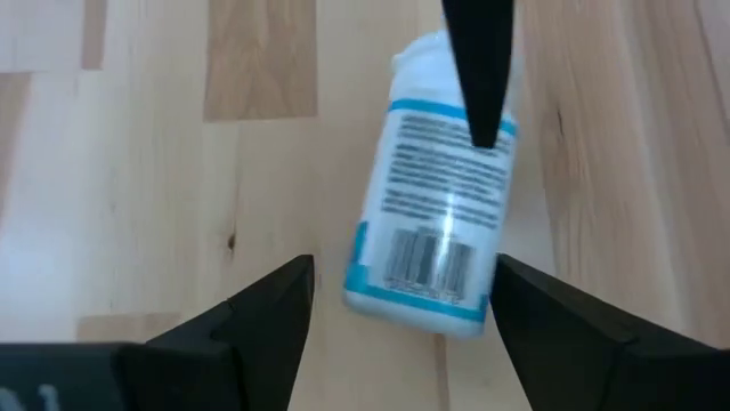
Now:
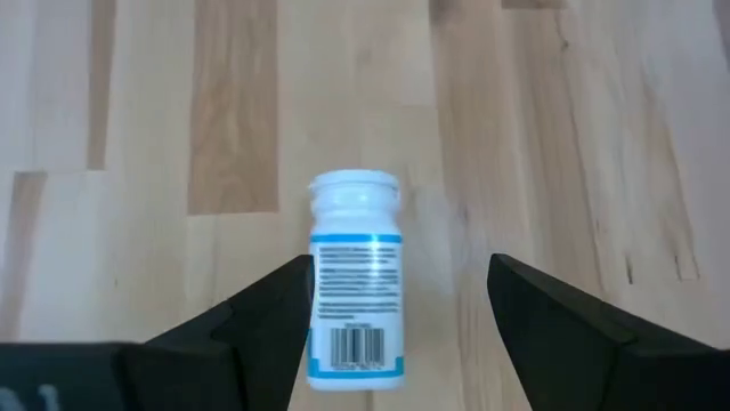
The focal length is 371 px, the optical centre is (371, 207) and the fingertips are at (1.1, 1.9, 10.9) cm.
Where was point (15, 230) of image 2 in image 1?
out of view
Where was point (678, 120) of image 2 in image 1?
out of view
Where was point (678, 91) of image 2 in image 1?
out of view
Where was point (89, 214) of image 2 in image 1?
[84, 122]
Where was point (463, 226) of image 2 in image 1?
[555, 131]
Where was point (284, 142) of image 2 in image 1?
[323, 33]
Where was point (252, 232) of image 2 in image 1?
[285, 141]
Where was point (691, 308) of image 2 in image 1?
out of view
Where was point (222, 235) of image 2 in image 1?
[249, 145]
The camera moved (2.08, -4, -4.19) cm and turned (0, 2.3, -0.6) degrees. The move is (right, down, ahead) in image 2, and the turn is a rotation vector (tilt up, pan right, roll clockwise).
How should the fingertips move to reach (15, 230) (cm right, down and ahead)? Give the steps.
Match in image 1: out of view, so can't triangulate
Estimated depth ≈ 18.5 cm
Right of the camera ≈ -18.0 cm
Down from the camera ≈ 1.1 cm
Offset = (right, down, depth) - fingertips = (-18.0, 1.1, 18.5) - (1.1, 1.9, 10.9) = (-19.1, -0.8, 7.6) cm
Between the fingers? no
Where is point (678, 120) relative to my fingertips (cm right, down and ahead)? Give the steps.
Match in image 1: out of view, so can't triangulate
Estimated depth ≈ 21.0 cm
Right of the camera ≈ 17.6 cm
Down from the camera ≈ -5.0 cm
Offset = (right, down, depth) - fingertips = (17.6, -5.0, 21.0) - (1.1, 1.9, 10.9) = (16.5, -6.9, 10.1) cm
Between the fingers? no
